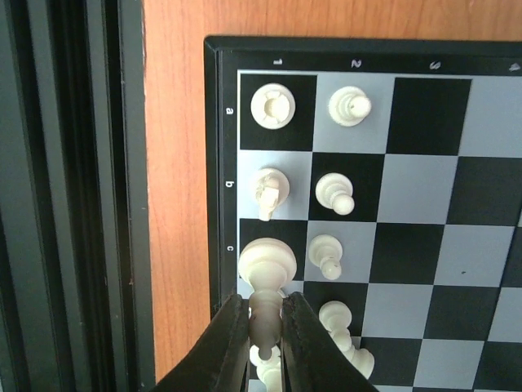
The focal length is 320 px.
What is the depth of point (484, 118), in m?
0.132
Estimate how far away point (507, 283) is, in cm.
15.3
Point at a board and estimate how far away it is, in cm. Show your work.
Location: (428, 283)
Edge pixels: (363, 40), (363, 347)
Size in the image = 347 - 40 = 307 px
Actual size ≈ 14.7 cm
Depth = focal length * actual size / size in the image = 320 * 14.7 / 307 = 15.3 cm
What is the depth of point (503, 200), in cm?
14.2
